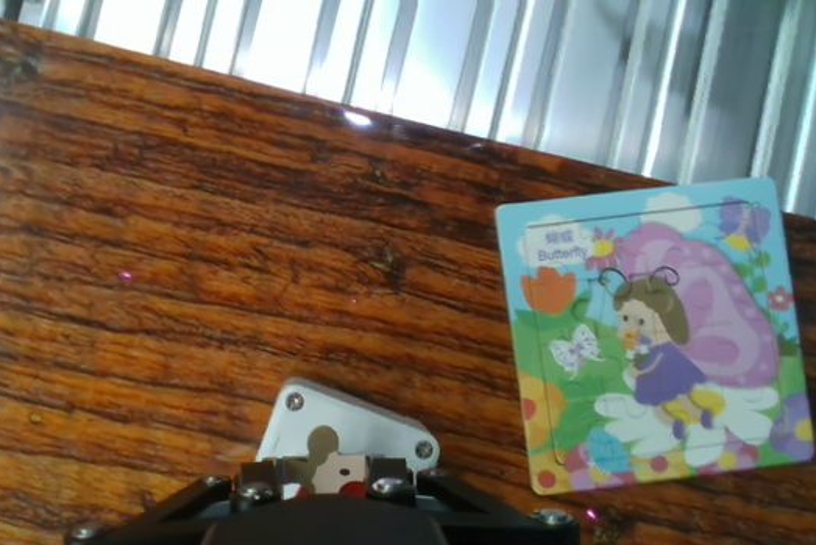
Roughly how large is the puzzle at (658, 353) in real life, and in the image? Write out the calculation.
Physical size ~ 14.8 cm
Edges: (636, 191), (675, 477)
Size in pixels = sqrt((675 - 636)**2 + (477 - 191)**2) = 289 px
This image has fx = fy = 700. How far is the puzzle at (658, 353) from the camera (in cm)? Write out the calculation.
Depth = focal length * physical size / size in pixels = 700 * 14.8 / 289 = 35.8 cm
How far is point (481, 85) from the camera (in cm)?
37.3
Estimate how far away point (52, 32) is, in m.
0.363
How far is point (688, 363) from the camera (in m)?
0.364
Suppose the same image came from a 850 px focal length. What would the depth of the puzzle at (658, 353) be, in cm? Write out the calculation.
Depth = focal length * physical size / size in pixels = 850 * 14.8 / 289 = 43.5 cm
